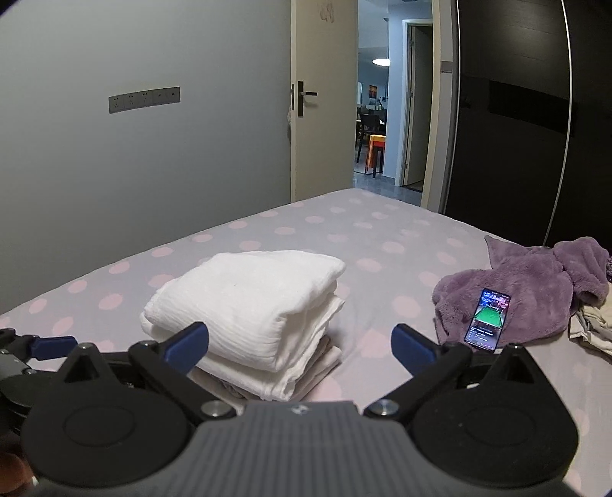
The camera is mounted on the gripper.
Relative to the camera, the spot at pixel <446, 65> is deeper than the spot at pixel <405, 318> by 0.9 m.
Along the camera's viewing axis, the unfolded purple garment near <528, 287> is 0.5 m out.
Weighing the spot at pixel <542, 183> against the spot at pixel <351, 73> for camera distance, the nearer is the spot at pixel <542, 183>.
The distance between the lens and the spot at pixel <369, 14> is 2.9 m.
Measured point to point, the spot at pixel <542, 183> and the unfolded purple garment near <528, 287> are 1.4 m apart.
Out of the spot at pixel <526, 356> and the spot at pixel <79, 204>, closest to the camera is the spot at pixel <526, 356>.
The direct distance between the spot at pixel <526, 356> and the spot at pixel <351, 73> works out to 2.5 m.
